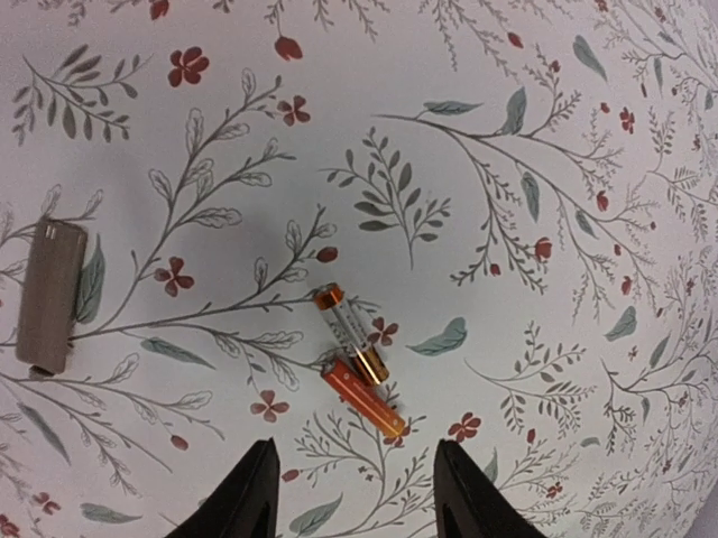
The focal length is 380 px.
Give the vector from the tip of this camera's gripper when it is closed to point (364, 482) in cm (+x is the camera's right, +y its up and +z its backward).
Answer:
(0.3, -4.8, -6.4)

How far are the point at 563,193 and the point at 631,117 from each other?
8.6cm

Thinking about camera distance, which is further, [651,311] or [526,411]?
[651,311]

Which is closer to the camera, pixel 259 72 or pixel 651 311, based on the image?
pixel 259 72

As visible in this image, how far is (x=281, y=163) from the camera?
13.5 cm

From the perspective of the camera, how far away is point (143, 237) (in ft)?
0.408

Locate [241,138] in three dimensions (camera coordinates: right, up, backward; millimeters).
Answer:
(-42, 46, -130)

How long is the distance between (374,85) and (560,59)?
110 millimetres

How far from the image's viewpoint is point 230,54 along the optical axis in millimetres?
125

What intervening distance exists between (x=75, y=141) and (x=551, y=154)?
0.208 metres

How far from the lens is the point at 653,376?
0.211 metres

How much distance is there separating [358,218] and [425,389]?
0.261 feet

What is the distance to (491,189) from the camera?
158 millimetres

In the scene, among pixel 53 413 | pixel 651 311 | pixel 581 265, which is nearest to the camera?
pixel 53 413

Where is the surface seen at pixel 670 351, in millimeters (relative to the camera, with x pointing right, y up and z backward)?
(236, -66, -215)

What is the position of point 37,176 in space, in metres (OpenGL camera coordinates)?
(-0.123, 0.034, -0.110)

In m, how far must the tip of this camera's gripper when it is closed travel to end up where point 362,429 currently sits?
0.064

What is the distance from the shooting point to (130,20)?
0.369 ft

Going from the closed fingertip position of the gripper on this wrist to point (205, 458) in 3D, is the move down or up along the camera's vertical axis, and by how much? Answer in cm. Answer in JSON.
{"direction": "down", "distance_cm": 2.9}

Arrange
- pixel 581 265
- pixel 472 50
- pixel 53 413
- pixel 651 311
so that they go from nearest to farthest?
pixel 53 413 < pixel 472 50 < pixel 581 265 < pixel 651 311

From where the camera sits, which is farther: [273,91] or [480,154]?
[480,154]

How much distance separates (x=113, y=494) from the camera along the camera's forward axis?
0.418 ft

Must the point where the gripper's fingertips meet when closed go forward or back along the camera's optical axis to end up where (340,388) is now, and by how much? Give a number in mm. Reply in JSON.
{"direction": "forward", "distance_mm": 48}

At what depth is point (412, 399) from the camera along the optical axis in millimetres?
158

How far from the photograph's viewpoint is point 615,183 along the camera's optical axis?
18.0cm

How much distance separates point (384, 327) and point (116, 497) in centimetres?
14.6

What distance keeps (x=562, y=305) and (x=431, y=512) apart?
128 millimetres
